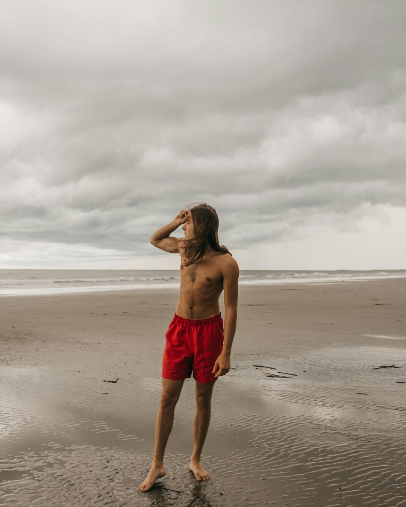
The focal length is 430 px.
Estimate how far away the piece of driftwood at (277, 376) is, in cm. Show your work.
Edge pixels: (266, 374), (291, 377)
Real span ≈ 32.6 cm
Apparent span = √((291 − 266)² + (377 − 374)²) = 25 px
Distance from the camera = focal length × real span / apparent span = 430 × 32.6 / 25 = 560.7 cm
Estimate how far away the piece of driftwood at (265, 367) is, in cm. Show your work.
Edge pixels: (252, 366), (275, 368)
Real span ≈ 31.8 cm
Apparent span = √((275 − 252)² + (368 − 366)²) = 23 px
Distance from the camera = focal length × real span / apparent span = 430 × 31.8 / 23 = 594.5 cm
